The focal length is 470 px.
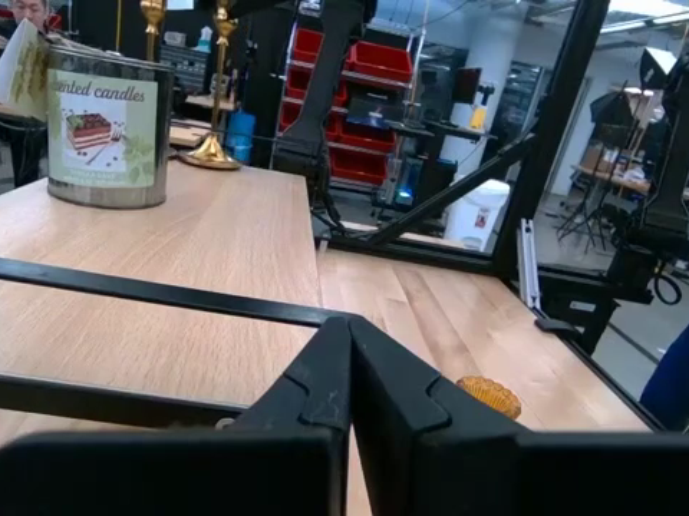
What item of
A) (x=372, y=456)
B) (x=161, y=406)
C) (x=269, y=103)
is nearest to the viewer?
(x=372, y=456)

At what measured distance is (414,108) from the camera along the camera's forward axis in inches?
205.20

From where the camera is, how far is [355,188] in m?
5.017

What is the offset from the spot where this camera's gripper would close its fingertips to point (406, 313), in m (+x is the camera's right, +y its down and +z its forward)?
(0.077, 0.050, 0.490)

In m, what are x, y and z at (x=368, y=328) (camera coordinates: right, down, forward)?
(0.005, 0.015, 0.097)

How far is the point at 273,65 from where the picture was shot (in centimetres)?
573.4

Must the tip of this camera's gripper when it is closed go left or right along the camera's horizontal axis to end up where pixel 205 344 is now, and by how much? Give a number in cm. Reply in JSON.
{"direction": "left", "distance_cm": 5.1}

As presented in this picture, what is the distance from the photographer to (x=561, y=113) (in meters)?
0.725

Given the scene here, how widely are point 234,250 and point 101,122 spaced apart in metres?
0.114

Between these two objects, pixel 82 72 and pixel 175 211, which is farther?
pixel 175 211

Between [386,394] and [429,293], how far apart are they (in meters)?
0.624

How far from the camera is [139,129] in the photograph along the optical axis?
28.0cm

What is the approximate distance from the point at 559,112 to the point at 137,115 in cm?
64.8

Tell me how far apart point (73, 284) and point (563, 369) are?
1.740ft

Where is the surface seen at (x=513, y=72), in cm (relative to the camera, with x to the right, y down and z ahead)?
(169.4, -188.3, 485.4)

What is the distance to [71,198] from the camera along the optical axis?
0.927 ft

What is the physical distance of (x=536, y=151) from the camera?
2.449ft

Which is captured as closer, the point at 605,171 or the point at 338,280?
the point at 338,280

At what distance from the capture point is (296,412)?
0.207 ft

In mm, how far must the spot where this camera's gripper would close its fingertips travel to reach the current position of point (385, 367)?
32

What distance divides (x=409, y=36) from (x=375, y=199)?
1861 mm

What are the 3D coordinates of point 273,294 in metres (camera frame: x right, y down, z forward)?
(-0.034, 0.017, 0.215)

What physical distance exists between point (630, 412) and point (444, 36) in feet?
17.041

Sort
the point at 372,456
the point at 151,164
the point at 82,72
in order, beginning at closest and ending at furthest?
the point at 372,456, the point at 82,72, the point at 151,164

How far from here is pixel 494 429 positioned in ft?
0.195

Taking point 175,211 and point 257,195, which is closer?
point 175,211

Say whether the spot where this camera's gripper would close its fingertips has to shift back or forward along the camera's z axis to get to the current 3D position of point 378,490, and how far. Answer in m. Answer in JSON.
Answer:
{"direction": "back", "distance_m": 0.031}
